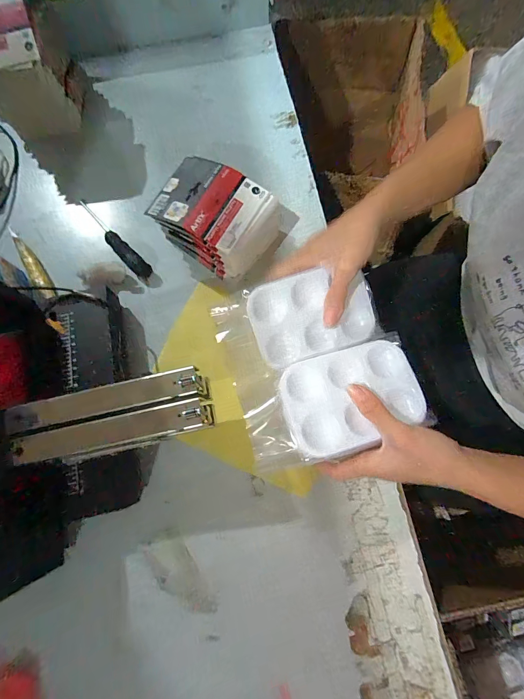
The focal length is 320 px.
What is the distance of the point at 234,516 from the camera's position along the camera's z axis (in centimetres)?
37.2

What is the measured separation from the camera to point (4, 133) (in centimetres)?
52.2

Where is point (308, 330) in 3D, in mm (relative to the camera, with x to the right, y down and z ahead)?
(47, -19, 324)

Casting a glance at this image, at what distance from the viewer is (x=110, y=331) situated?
0.41 metres

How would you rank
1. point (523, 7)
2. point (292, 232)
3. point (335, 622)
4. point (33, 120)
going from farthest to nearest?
point (523, 7)
point (33, 120)
point (292, 232)
point (335, 622)

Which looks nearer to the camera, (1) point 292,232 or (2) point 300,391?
(2) point 300,391

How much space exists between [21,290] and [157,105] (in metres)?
0.39

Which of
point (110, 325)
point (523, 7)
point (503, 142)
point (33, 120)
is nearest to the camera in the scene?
point (503, 142)

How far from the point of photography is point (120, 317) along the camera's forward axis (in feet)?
1.39

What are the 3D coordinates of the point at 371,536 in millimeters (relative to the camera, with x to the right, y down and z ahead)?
(121, 207, 359)

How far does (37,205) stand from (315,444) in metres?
0.53

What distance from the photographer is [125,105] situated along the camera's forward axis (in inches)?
20.97

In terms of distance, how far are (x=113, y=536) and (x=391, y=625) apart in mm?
313

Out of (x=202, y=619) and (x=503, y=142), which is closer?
(x=503, y=142)

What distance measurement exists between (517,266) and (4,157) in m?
0.70

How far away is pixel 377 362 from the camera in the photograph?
1.004 feet

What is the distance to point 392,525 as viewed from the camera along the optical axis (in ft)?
1.19

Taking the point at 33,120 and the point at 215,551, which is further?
the point at 33,120

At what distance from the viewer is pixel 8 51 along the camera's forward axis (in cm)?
39.8

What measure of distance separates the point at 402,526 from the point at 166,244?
471mm

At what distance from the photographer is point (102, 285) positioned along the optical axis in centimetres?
44.0

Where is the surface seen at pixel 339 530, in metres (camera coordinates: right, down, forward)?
(0.087, 0.202, 0.362)

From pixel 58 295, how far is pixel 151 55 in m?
0.48
